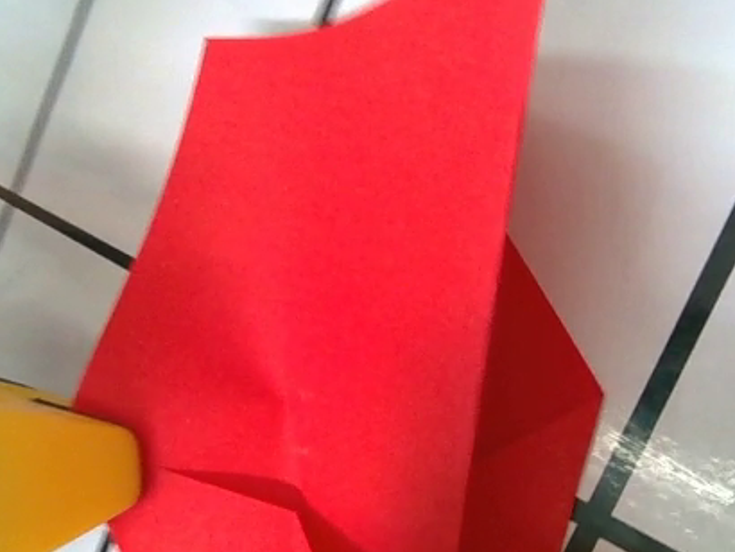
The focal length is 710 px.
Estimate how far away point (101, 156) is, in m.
0.206
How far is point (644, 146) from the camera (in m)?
0.118
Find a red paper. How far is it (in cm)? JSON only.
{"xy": [246, 380], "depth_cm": 14.1}
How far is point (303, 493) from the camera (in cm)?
13.2
